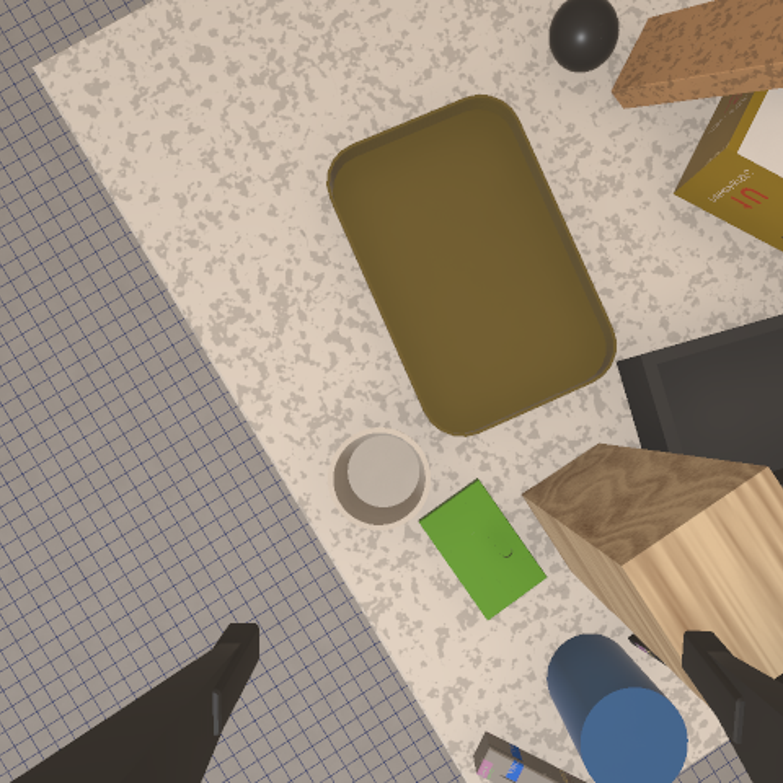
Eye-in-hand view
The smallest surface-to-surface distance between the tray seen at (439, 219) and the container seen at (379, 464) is 14 mm.
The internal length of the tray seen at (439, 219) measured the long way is 177 mm.
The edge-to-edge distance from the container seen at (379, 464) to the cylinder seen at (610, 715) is 119 mm.
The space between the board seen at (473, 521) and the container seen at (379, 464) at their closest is 11 mm.
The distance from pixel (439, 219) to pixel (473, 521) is 178 mm.
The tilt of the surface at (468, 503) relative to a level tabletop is 0 degrees.
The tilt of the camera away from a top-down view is 3 degrees.
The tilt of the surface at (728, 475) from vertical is 0 degrees.
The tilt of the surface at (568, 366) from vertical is 90 degrees.
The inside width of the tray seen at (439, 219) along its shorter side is 115 mm.
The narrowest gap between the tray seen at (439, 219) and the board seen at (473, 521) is 26 mm.
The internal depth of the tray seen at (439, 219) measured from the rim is 14 mm.
